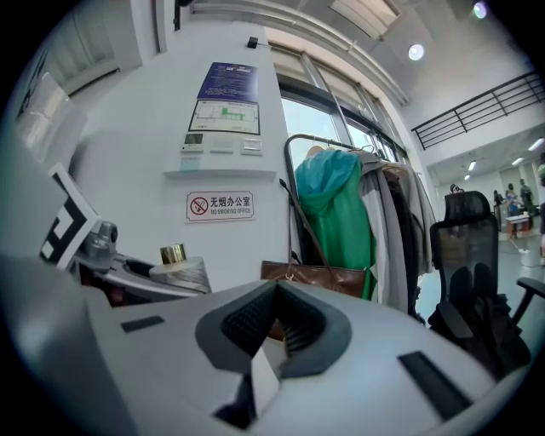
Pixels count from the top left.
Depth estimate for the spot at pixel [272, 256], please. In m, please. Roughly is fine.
approximately 0.48 m
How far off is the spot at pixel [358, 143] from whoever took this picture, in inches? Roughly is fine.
approximately 57 in
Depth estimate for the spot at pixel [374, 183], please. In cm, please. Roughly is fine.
approximately 37 cm
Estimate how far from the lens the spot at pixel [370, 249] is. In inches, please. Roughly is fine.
approximately 14 in
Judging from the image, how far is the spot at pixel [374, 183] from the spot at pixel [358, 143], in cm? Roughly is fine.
approximately 161 cm
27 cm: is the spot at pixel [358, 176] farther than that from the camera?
yes
